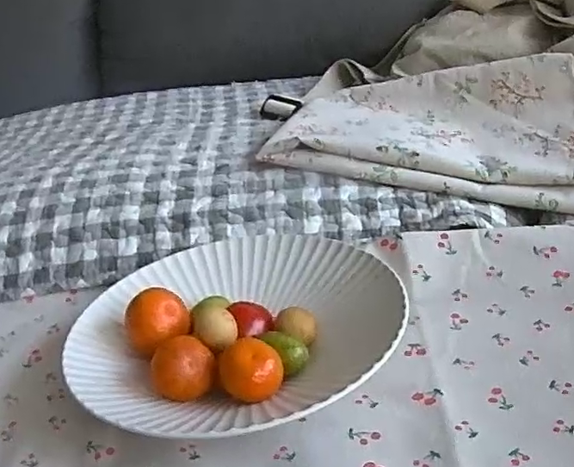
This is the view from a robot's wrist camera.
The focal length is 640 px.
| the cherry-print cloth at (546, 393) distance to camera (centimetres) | 34.2 |
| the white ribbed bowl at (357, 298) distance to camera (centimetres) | 41.3 |
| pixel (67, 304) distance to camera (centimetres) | 51.1 |
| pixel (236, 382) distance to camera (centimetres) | 34.2 |
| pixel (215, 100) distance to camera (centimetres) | 88.6 |
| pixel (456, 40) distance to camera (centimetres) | 74.9 |
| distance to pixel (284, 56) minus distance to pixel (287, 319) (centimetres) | 55.2 |
